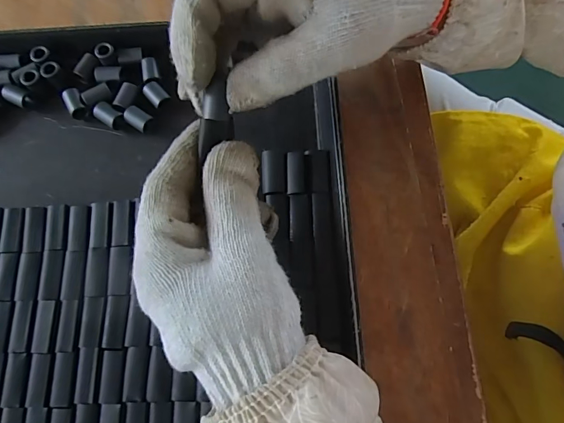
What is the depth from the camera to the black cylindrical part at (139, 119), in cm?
29.6
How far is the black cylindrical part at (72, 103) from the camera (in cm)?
30.1
